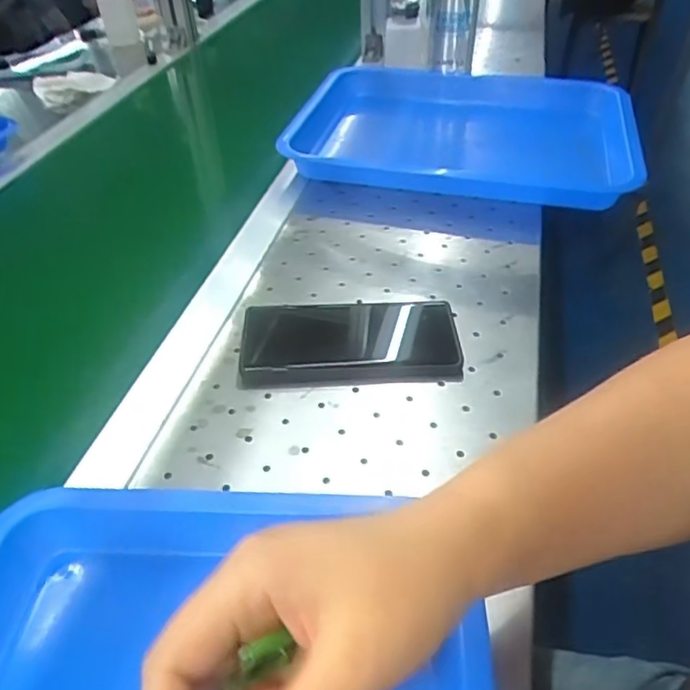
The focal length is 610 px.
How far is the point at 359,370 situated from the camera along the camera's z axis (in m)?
0.437

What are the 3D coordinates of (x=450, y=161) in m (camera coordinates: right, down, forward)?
(0.134, -0.231, 0.765)

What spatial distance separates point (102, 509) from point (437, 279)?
1.050 ft

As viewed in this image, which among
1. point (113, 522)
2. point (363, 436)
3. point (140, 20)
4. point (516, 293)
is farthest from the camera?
point (140, 20)

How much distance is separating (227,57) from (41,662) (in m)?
1.056

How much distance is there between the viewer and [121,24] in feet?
3.565

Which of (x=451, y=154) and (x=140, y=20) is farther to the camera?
(x=140, y=20)

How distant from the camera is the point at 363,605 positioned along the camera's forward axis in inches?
7.27

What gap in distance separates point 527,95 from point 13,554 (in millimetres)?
765

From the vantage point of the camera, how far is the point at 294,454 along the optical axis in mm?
392

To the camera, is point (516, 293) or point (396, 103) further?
point (396, 103)

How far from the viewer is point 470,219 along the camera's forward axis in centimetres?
59.6

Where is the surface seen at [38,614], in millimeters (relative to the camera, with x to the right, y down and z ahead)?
(-166, 146, 328)

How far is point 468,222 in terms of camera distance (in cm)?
59.5

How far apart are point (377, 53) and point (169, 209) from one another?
63.4 centimetres

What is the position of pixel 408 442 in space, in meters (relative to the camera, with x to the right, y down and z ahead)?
(0.042, 0.064, 0.397)

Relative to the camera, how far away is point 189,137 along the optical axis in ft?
3.935

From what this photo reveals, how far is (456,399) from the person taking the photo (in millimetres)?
425

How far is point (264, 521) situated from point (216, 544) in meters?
0.031

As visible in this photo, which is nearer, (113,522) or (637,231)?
(113,522)

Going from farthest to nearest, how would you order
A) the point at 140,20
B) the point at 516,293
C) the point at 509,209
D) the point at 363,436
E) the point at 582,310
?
1. the point at 582,310
2. the point at 140,20
3. the point at 509,209
4. the point at 516,293
5. the point at 363,436

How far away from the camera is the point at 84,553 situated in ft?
1.120

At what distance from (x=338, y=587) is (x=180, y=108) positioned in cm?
112.5
